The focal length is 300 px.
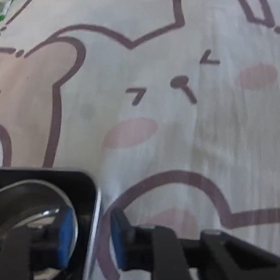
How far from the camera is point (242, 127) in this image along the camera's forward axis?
0.253 metres

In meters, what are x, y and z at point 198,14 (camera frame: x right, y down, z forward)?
(0.077, -0.153, 0.341)

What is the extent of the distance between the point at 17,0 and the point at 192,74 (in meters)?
0.376

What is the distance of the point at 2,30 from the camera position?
0.421 metres

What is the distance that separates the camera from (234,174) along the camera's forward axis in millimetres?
233

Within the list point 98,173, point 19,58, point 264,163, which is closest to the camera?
point 264,163

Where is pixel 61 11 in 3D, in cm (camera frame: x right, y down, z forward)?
(-11.3, -19.4, 40.6)

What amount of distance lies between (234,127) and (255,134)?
0.066 feet

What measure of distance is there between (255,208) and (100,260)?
0.420 ft

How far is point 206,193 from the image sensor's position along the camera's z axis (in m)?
0.230

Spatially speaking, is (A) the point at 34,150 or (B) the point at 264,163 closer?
(B) the point at 264,163

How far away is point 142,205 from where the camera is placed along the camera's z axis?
0.772 ft

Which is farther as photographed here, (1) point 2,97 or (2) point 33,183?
(1) point 2,97

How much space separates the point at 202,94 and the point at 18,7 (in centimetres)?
37.0

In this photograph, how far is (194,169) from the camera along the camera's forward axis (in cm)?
24.3

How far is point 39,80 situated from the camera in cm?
33.6

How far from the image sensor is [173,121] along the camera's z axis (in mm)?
270

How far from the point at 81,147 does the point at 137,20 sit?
0.614 ft

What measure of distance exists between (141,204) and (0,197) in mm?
110

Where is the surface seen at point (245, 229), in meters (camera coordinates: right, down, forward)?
(0.082, 0.067, 0.209)

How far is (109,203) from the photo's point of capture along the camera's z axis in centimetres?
24.1

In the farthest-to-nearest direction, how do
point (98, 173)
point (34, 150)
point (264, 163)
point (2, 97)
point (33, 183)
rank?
point (2, 97) → point (34, 150) → point (98, 173) → point (264, 163) → point (33, 183)
